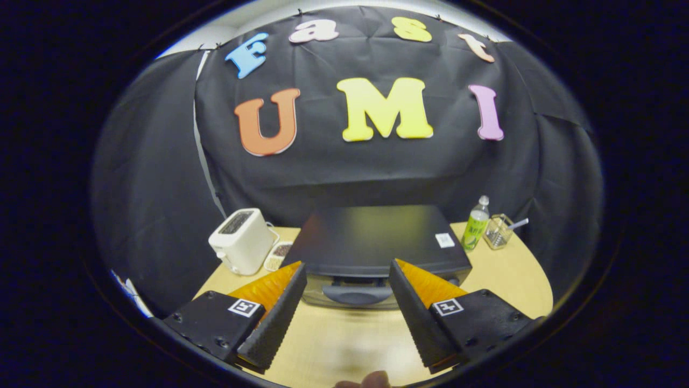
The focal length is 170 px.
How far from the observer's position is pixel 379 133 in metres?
0.58

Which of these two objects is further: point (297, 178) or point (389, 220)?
point (297, 178)

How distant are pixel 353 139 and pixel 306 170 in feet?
0.73

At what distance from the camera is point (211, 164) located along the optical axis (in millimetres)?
666

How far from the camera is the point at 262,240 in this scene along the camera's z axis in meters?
0.51

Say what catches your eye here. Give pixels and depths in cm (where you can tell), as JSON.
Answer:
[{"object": "toaster oven", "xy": [377, 236], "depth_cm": 33.5}, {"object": "clear container", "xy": [498, 230]}, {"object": "white toaster", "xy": [241, 241], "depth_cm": 40.8}, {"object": "wide dark handle", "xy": [356, 294]}]

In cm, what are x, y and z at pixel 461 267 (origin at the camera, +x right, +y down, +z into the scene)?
(18.1, 13.1, 21.3)

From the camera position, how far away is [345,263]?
0.27 meters

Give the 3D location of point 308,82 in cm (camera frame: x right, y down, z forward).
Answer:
(-15.9, -50.7, 51.7)

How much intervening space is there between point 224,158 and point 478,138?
1.14 m

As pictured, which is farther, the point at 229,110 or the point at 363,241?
the point at 229,110

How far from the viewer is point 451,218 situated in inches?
27.27

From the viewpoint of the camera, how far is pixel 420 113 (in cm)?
54.0

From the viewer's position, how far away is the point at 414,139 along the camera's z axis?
58.1 cm

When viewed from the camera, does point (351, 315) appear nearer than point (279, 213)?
Yes

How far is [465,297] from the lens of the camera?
6.5 centimetres

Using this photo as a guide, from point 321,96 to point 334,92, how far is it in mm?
50

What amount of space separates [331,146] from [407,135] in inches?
11.25
